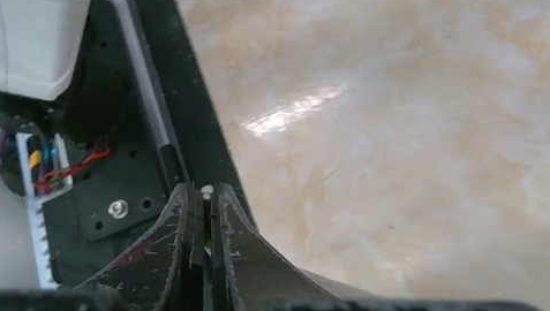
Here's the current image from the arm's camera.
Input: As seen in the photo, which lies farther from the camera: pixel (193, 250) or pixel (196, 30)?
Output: Pixel (196, 30).
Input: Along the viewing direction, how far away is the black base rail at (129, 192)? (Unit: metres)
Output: 0.349 metres.
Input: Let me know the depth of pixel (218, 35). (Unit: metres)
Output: 0.375 metres.
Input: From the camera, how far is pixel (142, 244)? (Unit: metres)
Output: 0.096 metres.
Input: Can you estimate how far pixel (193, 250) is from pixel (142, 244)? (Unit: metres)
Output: 0.011 metres.
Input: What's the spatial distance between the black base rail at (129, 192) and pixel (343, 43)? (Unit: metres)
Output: 0.183 metres.
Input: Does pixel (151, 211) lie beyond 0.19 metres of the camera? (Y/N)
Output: Y.
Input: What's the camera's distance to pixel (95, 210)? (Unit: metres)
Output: 0.353 metres.
